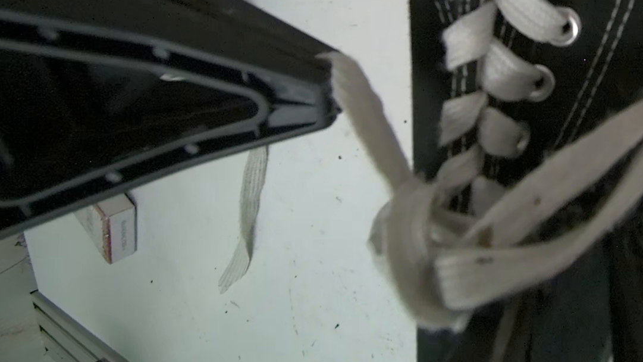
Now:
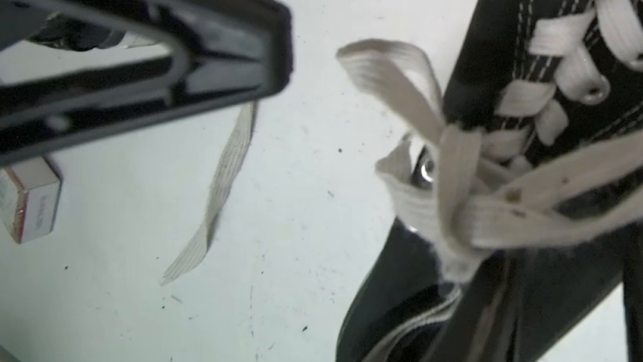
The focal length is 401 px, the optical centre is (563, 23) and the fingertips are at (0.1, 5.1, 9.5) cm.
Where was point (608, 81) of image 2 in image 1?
[547, 68]
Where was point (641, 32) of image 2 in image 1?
[544, 3]
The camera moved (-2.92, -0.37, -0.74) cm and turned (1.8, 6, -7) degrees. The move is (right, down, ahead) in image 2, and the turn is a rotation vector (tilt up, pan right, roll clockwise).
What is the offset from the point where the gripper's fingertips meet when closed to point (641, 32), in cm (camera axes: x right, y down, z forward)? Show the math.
In image 1: (544, 3)
Lens distortion: small
Without the rotation = (544, 3) rotated by (-1.8, -6, 7) degrees = (504, 11)
Parallax in x = 504 − 641 = -137 px
Pixels from centre = 504 − 563 = -59 px
Depth = (focal length × move right − pixels from centre × move ahead) ÷ parallax = (401 × (-2.92) − (-59) × (-0.74)) ÷ (-137) = (-1170.92 − 43.66) ÷ (-137) = -1214.58 ÷ (-137) = 8.9 cm
Right of the camera = (x − centre x) × depth ÷ focal length = (641 − 563) × 8.9 ÷ 401 = 1.7 cm
Down from the camera = (y − centre y) × depth ÷ focal length = (32 − 23) × 8.9 ÷ 401 = 0.2 cm
From the fingertips = (right, down, depth) − fingertips = (1.7, 0.2, 8.9) − (0.1, 5.1, 9.5) = (1.6, -4.9, -0.6) cm
Would closing now pinch that exact spot? no
